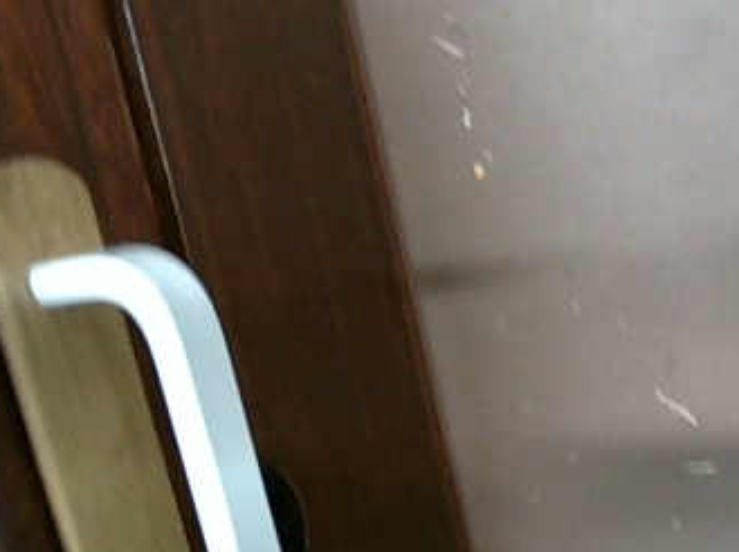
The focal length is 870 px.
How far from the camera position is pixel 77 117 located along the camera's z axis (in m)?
0.19

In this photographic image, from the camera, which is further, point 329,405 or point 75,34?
point 329,405

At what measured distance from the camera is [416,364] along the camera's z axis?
0.31 m

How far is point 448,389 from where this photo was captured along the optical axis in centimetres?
31.9

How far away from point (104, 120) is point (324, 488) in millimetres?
118

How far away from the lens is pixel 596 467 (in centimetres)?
29.9

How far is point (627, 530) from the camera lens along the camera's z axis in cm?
29.9

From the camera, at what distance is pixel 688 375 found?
277 mm

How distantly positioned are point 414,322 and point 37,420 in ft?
0.54

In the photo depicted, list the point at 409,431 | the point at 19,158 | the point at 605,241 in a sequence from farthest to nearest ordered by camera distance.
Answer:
the point at 409,431
the point at 605,241
the point at 19,158

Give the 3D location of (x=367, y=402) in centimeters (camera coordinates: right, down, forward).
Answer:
(0.0, 4.0, 28.0)

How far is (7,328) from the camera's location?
169 millimetres

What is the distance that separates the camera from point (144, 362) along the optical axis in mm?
195

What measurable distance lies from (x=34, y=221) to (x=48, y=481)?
0.164 feet

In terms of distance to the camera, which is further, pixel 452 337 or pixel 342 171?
pixel 452 337

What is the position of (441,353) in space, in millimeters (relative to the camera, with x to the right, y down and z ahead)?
(27, 28, 318)

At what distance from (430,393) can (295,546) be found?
0.10m

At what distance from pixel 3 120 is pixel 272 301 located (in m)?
0.09

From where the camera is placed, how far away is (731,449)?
27.6 centimetres

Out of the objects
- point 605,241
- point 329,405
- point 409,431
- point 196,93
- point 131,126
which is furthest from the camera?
point 409,431

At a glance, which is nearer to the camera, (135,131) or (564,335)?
(135,131)

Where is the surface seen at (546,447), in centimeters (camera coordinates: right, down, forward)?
(6.4, 6.2, 30.6)

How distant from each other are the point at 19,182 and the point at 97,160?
0.89 inches
